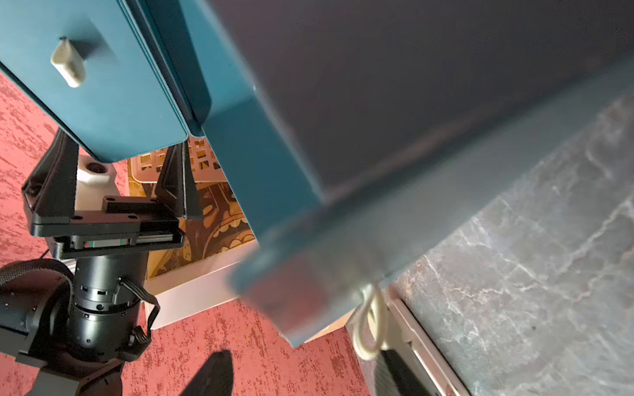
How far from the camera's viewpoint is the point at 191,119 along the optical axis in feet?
0.749

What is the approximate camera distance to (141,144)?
22.5 centimetres

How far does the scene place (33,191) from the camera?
0.210 m

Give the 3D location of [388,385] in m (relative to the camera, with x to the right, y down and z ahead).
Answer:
(0.021, 0.052, 0.087)

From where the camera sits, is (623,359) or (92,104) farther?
(92,104)

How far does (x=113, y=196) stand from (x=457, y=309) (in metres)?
0.313

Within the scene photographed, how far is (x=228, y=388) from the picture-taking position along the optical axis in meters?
0.092

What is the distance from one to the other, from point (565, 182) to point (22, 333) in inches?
15.77

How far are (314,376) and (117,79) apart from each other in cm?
65.5

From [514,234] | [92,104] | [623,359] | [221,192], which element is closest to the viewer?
[623,359]

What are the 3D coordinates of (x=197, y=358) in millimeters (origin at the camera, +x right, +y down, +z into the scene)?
(-275, 343, 640)

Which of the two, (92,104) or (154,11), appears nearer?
(154,11)

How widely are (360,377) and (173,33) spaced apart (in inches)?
27.27

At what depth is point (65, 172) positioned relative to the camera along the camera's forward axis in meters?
0.202

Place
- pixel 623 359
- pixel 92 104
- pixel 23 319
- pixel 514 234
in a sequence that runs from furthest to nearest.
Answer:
1. pixel 23 319
2. pixel 92 104
3. pixel 514 234
4. pixel 623 359

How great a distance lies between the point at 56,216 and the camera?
19.8cm

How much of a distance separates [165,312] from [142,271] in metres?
0.150

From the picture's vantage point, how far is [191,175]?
272mm

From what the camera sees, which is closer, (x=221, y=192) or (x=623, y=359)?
(x=623, y=359)

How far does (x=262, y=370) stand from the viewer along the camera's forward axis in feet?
2.101

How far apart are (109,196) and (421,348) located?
0.315 m

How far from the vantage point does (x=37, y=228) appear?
7.49 inches

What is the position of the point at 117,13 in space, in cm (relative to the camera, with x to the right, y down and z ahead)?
(-10.5, -9.0, 14.7)
